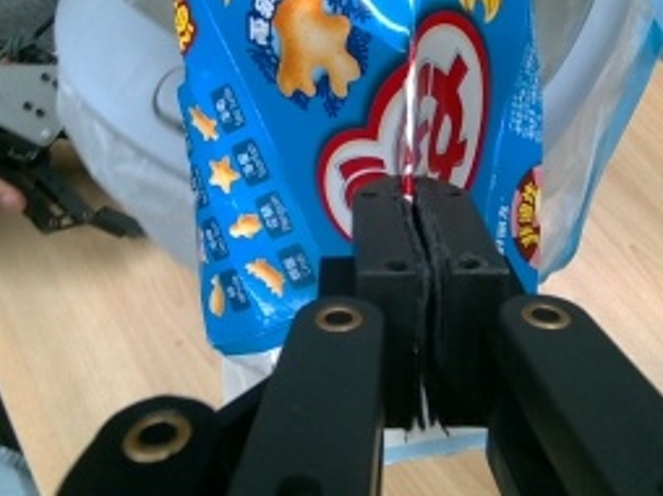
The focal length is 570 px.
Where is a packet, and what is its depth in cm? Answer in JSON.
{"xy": [356, 19], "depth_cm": 10.8}
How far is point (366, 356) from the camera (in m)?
0.06
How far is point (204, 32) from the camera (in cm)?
13.5
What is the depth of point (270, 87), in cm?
12.4
